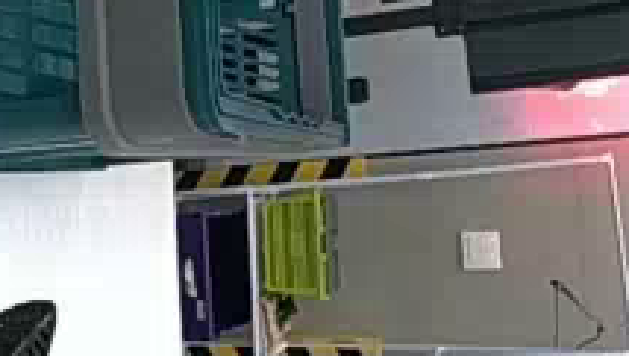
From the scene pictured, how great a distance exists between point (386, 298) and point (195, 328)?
73.5cm

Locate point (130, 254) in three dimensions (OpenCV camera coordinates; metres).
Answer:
(-0.196, 0.081, 0.686)

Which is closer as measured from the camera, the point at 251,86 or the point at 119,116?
the point at 119,116

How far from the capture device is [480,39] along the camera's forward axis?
1.531 m

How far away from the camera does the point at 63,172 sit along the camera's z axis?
0.584m

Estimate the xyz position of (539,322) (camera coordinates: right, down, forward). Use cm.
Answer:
(74.7, 47.6, 215.6)

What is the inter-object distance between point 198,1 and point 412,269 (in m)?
2.084

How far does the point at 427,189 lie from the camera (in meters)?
2.267

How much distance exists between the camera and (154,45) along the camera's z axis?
0.255m

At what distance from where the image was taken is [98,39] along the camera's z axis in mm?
256

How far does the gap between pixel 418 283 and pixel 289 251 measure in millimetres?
512

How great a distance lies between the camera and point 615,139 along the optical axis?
6.988ft

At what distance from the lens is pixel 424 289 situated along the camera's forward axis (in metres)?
2.250

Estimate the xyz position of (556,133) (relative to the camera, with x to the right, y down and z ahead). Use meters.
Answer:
(0.829, -0.153, 2.176)

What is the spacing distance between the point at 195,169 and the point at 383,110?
0.773 m

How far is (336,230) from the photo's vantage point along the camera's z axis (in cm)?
229.7

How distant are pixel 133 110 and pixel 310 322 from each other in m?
2.171

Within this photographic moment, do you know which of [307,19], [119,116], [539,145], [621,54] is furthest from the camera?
[539,145]

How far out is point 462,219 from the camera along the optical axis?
2.229 meters

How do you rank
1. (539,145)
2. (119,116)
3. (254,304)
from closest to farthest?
(119,116) → (254,304) → (539,145)

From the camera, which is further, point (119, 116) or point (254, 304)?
point (254, 304)

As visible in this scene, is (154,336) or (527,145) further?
(527,145)

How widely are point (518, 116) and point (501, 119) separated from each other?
0.197 ft
